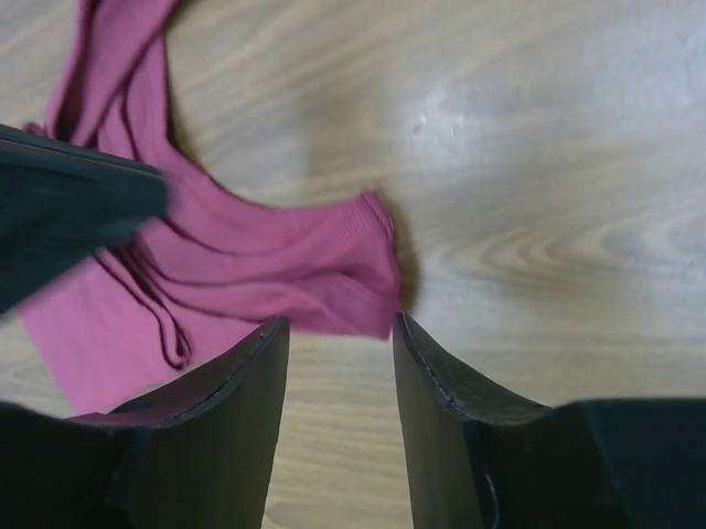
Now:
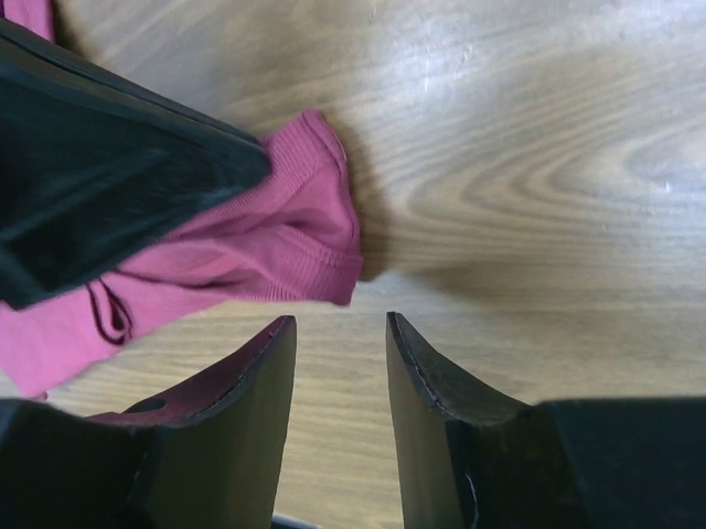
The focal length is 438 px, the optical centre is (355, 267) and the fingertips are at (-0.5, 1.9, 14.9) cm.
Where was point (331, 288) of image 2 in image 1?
[377, 325]
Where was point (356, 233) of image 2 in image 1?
[398, 283]
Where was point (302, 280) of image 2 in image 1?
[356, 318]
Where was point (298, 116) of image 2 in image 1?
[358, 193]
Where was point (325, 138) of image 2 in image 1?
[378, 211]
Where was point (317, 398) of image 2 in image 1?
[350, 423]
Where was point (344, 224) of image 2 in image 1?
[389, 276]
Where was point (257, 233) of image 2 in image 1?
[317, 279]
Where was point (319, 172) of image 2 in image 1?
[371, 236]
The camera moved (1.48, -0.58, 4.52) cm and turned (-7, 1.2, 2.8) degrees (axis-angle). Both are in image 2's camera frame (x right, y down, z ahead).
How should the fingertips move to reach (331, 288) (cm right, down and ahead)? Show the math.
Same point in image 1: (377, 325)
Lens distortion: small
With the camera's turn undone = (377, 325) rotated by (7, -1.2, -2.8) degrees = (369, 270)
Disparity in x = 369 − 331 = 38 px
Pixels from centre = 369 − 355 = 14 px
Depth = (focal length × move right − pixels from centre × move ahead) ÷ disparity = (438 × 1.48 − 14 × 4.52) ÷ 38 = (648.24 − 63.28) ÷ 38 = 584.96 ÷ 38 = 15.4 cm
Right of the camera = (x − centre x) × depth ÷ focal length = (331 − 355) × 15.4 ÷ 438 = -0.8 cm
Down from the camera = (y − centre y) × depth ÷ focal length = (288 − 267) × 15.4 ÷ 438 = 0.7 cm
Offset = (right, down, depth) − fingertips = (-0.8, 0.7, 15.4) − (-0.5, 1.9, 14.9) = (-0.3, -1.2, 0.5) cm
Would closing now pinch that exact spot? maybe
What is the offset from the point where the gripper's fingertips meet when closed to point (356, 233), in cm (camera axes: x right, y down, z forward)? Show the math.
Same point in image 1: (398, 283)
Lens distortion: small
With the camera's turn undone = (398, 283) rotated by (7, -1.2, -2.8) degrees = (388, 228)
Disparity in x = 388 − 356 = 32 px
Pixels from centre = 388 − 355 = 33 px
Depth = (focal length × move right − pixels from centre × move ahead) ÷ disparity = (438 × 1.48 − 33 × 4.52) ÷ 32 = (648.24 − 149.16) ÷ 32 = 499.08 ÷ 32 = 15.6 cm
Right of the camera = (x − centre x) × depth ÷ focal length = (356 − 355) × 15.6 ÷ 438 = 0.0 cm
Down from the camera = (y − centre y) × depth ÷ focal length = (233 − 267) × 15.6 ÷ 438 = -1.2 cm
Offset = (right, down, depth) − fingertips = (0.0, -1.2, 15.6) − (-0.5, 1.9, 14.9) = (0.5, -3.1, 0.7) cm
Would closing now pinch that exact spot? no
